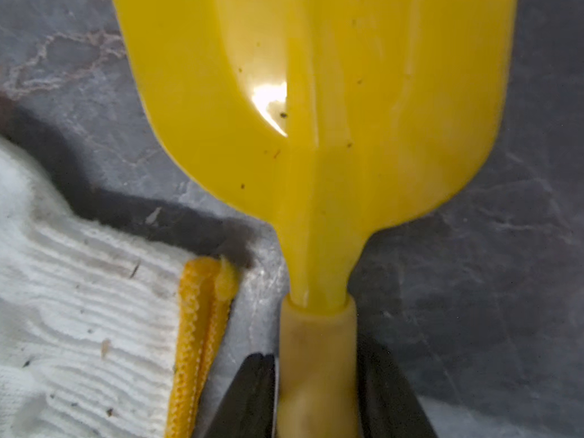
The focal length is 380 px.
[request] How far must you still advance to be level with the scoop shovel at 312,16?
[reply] 1.6 cm
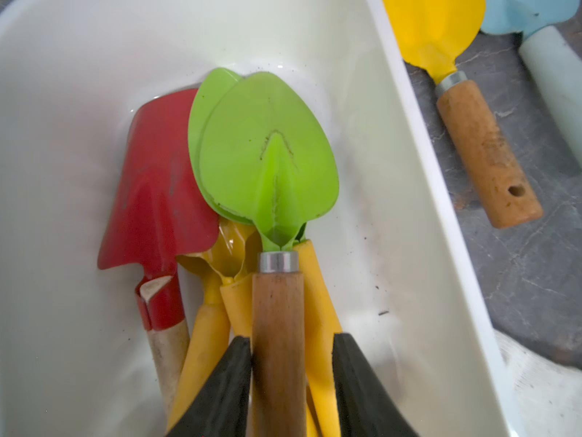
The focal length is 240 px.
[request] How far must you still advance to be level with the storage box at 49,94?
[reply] 6.3 cm
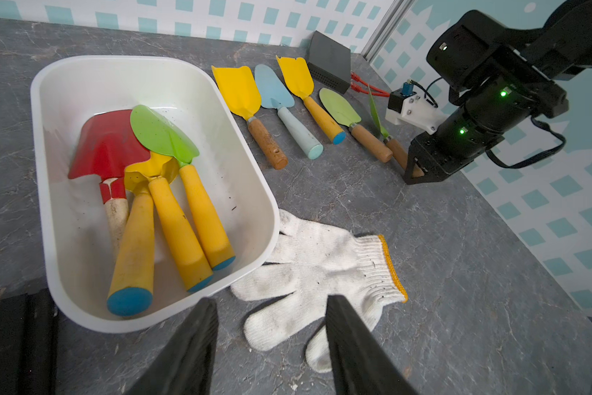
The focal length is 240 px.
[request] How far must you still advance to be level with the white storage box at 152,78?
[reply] 23.4 cm
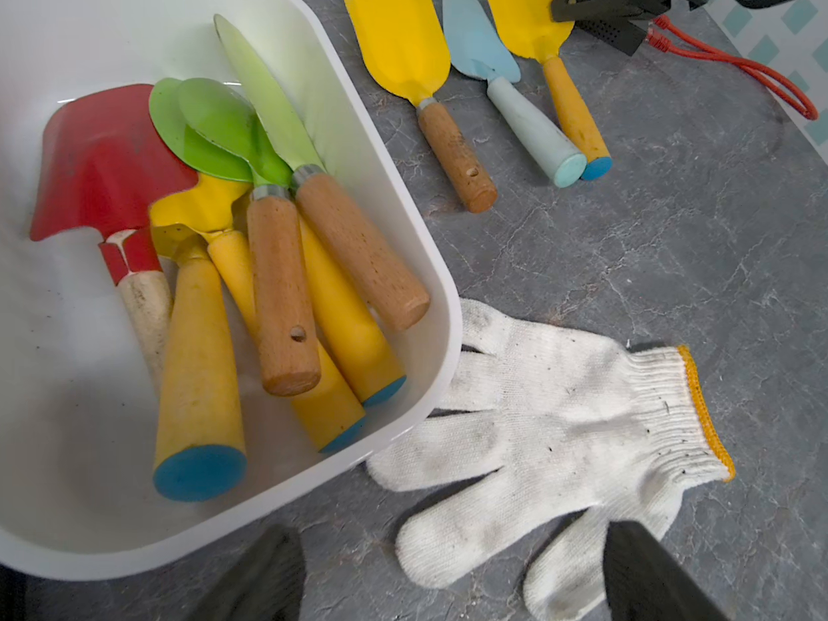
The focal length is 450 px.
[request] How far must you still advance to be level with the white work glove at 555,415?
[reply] 12.9 cm
